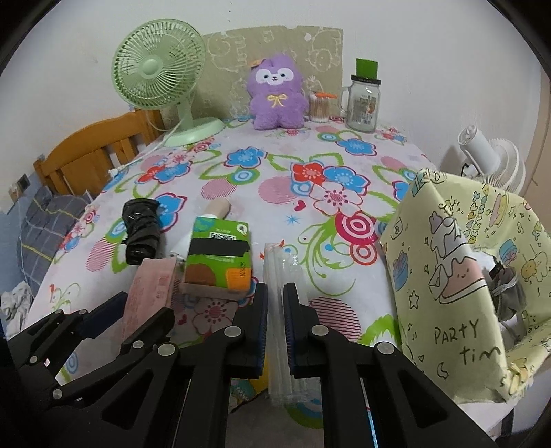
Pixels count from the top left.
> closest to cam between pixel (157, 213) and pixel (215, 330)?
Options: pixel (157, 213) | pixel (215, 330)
pixel (215, 330)
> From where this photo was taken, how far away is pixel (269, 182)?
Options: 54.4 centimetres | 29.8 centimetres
29.8 centimetres
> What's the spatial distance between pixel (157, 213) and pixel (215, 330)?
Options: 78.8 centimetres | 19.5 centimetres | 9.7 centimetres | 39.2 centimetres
19.5 centimetres
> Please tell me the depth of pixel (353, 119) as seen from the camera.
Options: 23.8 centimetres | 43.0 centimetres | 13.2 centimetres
43.0 centimetres
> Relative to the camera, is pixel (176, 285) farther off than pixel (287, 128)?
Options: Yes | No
No
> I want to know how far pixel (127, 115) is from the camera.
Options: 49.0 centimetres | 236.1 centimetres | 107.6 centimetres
49.0 centimetres
